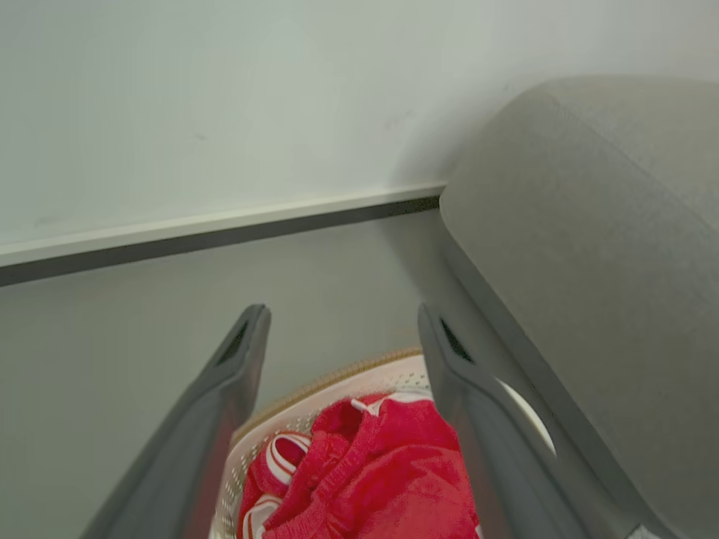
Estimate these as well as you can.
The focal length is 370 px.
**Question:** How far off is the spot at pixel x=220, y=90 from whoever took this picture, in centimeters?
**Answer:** 41.1 centimeters

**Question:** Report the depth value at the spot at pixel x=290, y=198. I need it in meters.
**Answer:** 0.589 meters

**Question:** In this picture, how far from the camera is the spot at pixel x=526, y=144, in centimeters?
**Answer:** 45.4 centimeters

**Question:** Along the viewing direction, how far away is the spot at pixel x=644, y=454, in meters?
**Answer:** 0.377 meters

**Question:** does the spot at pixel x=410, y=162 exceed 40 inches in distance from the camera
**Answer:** Nope

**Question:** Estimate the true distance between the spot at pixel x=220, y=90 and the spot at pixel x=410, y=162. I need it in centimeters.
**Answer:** 34.3 centimeters

